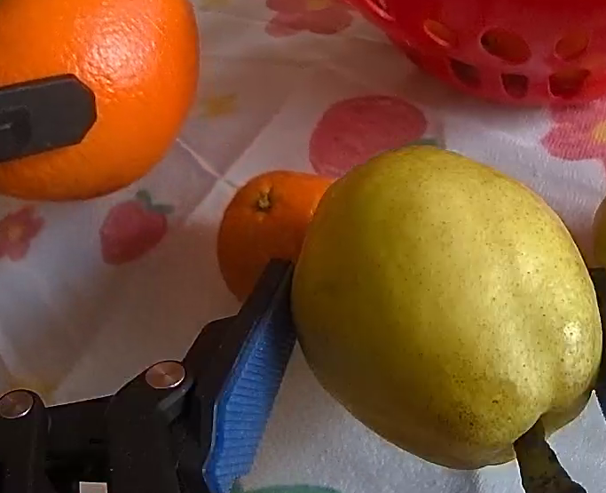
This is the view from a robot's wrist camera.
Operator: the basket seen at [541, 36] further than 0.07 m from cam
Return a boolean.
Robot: True
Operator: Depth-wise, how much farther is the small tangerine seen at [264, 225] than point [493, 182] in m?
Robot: 0.058 m
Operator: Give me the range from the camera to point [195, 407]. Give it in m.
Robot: 0.085 m
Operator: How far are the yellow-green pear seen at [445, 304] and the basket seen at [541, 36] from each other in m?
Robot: 0.093 m
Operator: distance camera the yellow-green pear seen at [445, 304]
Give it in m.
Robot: 0.085 m
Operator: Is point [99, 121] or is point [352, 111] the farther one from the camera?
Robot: Point [352, 111]
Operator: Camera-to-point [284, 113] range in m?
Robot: 0.239 m
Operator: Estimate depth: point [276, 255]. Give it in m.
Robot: 0.150 m
